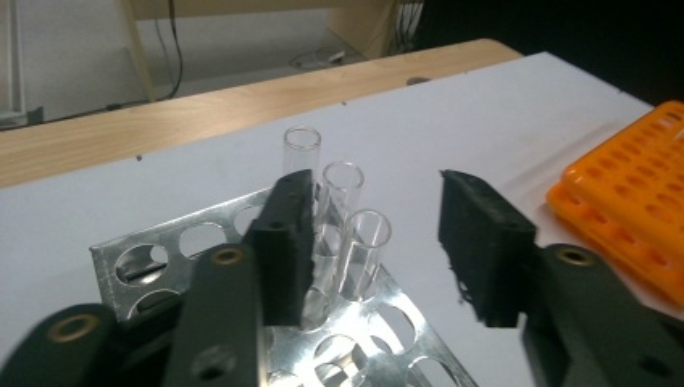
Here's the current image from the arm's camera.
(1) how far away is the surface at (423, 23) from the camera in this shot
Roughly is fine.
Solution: 137 centimeters
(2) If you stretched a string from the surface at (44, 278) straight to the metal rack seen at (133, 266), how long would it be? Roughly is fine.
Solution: 11 centimeters
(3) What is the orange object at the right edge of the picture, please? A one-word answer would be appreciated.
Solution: Rack
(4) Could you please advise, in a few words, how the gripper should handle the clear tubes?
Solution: Grip gently and lift straight up.
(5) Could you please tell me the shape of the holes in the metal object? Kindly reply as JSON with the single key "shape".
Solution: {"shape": "round"}
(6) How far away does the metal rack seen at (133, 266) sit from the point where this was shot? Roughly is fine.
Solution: 13 centimeters
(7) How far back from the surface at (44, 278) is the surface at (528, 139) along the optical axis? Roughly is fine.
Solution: 17 centimeters
